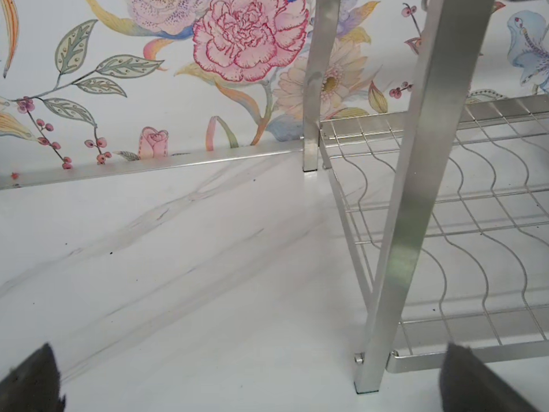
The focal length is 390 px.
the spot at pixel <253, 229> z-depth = 496 millimetres.
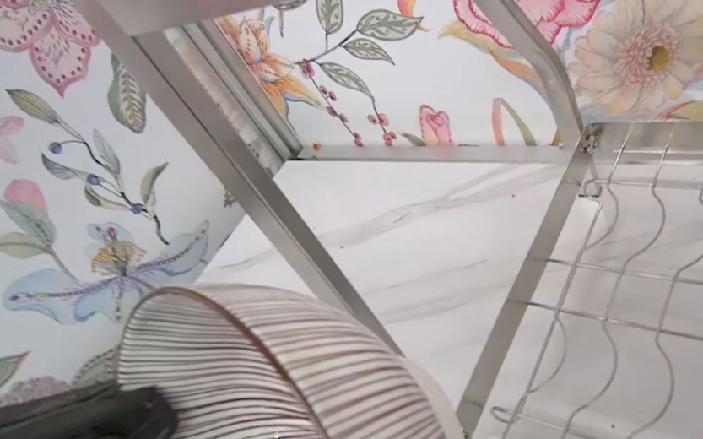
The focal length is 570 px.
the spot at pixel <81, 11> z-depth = 212 millimetres.
